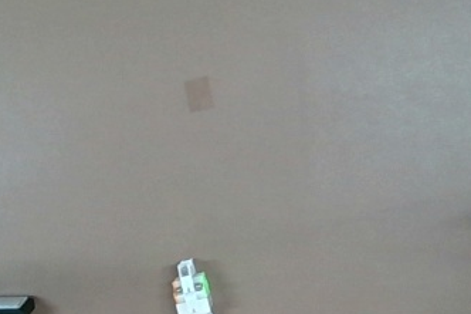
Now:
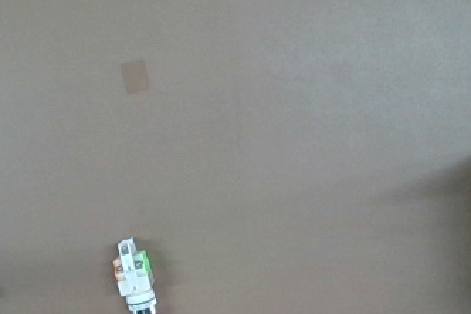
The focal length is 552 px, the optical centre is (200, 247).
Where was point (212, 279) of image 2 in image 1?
[273, 302]
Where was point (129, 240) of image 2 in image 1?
[189, 261]
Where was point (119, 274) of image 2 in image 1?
[178, 296]
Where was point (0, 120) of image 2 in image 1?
[63, 137]
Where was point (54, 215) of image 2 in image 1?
[113, 233]
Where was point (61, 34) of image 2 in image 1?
[126, 52]
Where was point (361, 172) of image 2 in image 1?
[432, 194]
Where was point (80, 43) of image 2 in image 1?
[144, 61]
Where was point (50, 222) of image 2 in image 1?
[109, 241]
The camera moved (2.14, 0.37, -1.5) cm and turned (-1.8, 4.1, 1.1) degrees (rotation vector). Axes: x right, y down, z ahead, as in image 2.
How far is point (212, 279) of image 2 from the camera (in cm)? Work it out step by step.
Match in image 1: (273, 302)
Lens distortion: small
With the camera's turn undone = (273, 302) rotated by (1.8, -4.1, -1.1) degrees = (234, 283)
Disparity in x = 234 - 212 = 22 px
Pixels from centre = 234 - 200 = 34 px
Depth = (focal length * move right - pixels from centre * move ahead) / disparity = (552 * 2.14 - 34 * (-1.5)) / 22 = (1181.28 - (-51)) / 22 = 1232.28 / 22 = 56.0 cm
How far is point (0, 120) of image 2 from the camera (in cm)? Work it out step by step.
Match in image 1: (63, 137)
Lens distortion: small
With the camera's turn undone = (63, 137) rotated by (1.8, -4.1, -1.1) degrees = (17, 119)
Disparity in x = 17 - 0 = 17 px
Pixels from centre = 17 - 200 = -183 px
Depth = (focal length * move right - pixels from centre * move ahead) / disparity = (552 * 2.14 - (-183) * (-1.5)) / 17 = (1181.28 - 274.5) / 17 = 906.78 / 17 = 53.3 cm
